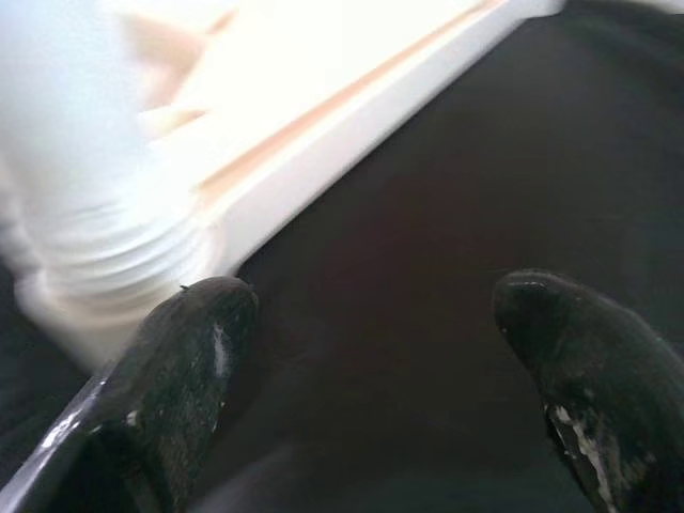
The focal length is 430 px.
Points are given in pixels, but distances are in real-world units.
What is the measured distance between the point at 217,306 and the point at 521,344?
0.201 ft

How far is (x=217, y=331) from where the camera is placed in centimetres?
7.9

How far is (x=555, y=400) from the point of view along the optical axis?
3.05 inches

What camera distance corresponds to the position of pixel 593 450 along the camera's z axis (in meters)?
0.068

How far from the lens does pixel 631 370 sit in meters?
0.061

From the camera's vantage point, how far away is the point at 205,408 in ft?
0.254

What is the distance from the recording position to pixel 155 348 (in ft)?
0.209

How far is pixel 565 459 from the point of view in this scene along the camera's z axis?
0.073 metres

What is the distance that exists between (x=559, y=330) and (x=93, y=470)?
75 mm

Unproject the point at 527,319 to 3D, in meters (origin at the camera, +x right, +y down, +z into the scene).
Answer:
(0.037, 0.014, 0.086)

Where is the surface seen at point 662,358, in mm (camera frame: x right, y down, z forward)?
(46, 15, 62)

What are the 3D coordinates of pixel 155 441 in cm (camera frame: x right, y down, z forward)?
(-2.7, 2.7, 6.2)

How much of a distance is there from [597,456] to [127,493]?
2.74 inches

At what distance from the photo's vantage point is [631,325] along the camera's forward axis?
68 mm

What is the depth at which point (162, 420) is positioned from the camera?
0.064m

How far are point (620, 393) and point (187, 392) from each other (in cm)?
6.6

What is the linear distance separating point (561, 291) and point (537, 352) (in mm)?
13
